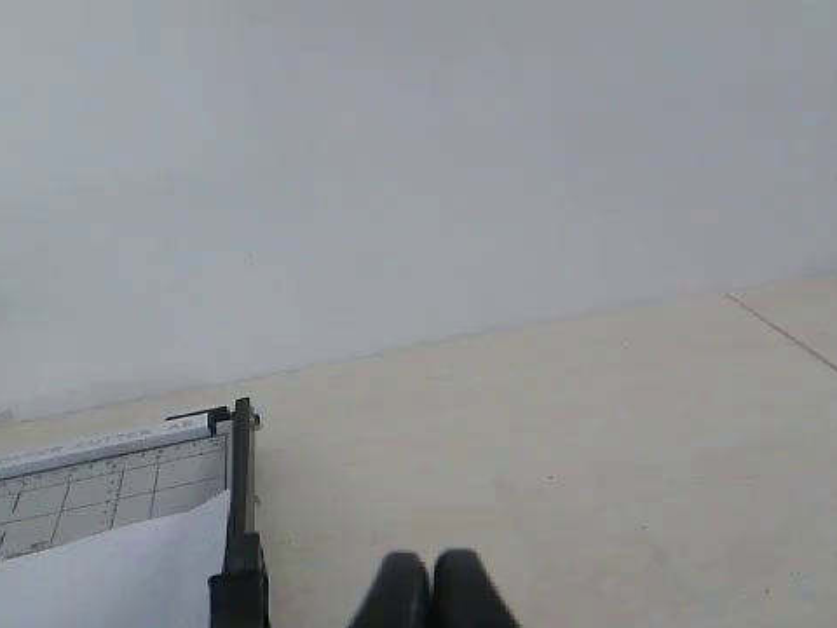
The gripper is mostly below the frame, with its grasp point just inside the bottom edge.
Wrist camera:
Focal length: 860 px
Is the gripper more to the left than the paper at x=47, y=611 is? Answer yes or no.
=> no
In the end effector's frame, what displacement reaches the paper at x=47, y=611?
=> 6.9 inches to the left, 6.5 inches down, 9.5 inches forward
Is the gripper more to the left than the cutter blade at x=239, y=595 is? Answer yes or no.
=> no
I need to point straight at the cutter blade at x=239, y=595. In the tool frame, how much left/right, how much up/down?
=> 2.8 inches to the left, 4.7 inches down
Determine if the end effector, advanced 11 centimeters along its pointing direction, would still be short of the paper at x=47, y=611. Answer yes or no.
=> yes
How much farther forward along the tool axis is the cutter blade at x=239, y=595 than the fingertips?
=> 7.2 inches
